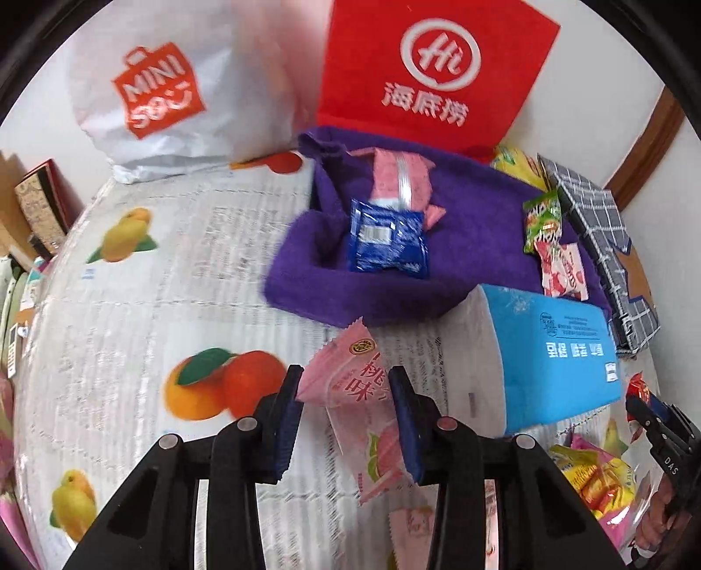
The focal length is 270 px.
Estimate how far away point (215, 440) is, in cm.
6.4
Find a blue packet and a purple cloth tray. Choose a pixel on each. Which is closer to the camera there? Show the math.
Blue packet: pixel (385, 238), depth ≈ 18.8 cm
Purple cloth tray: pixel (476, 246), depth ≈ 23.7 cm
Depths: 18.8 < 23.7
Answer: blue packet
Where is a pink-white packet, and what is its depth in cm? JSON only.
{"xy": [344, 379], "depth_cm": 10.4}
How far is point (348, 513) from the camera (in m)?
0.119
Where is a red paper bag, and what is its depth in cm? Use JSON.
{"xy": [437, 97], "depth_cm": 21.3}
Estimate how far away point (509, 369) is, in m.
0.115
